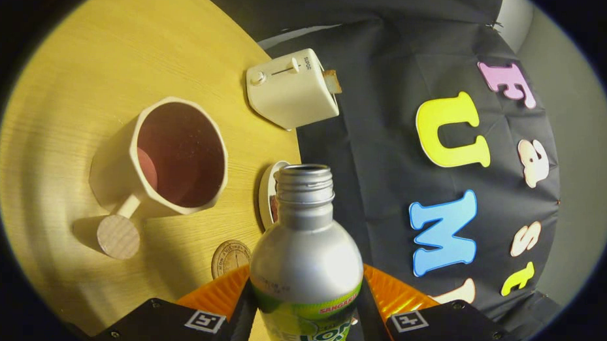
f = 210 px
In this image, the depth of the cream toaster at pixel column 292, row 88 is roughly 38.9 centimetres.
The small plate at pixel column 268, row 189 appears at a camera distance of 37.7 centimetres.
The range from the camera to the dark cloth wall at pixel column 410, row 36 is 69.6 centimetres.
